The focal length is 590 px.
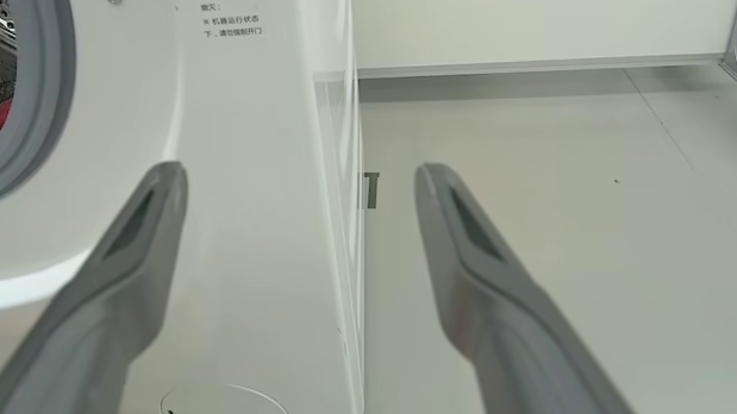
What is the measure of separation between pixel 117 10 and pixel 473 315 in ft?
0.872

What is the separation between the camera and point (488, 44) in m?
0.939

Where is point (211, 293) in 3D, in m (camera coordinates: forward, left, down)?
(0.386, 0.107, 0.058)

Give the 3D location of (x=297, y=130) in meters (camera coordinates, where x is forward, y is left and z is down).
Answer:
(0.307, 0.039, -0.041)

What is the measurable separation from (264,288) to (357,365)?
171 millimetres

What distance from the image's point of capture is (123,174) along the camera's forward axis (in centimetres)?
34.3

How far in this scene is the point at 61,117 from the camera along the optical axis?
0.318 meters

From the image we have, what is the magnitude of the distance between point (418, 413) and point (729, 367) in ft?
0.980

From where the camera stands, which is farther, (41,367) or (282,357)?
(282,357)

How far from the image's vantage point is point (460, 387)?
604 mm

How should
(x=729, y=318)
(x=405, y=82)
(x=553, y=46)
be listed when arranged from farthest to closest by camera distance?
(x=405, y=82), (x=553, y=46), (x=729, y=318)

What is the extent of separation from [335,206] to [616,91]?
80.5 cm

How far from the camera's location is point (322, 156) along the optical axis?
321mm

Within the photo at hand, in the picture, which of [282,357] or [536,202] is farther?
[536,202]

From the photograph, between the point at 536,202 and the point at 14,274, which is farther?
the point at 536,202

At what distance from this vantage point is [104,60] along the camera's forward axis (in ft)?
0.972

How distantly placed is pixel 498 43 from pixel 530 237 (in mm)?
340

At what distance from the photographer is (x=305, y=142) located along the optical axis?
31.1cm

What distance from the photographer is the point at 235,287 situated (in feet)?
1.252

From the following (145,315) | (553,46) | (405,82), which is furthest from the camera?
(405,82)

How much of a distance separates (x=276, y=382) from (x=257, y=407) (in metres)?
0.040

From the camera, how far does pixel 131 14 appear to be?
281 millimetres

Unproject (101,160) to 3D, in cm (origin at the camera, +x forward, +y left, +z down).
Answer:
(33.8, 16.5, -2.9)
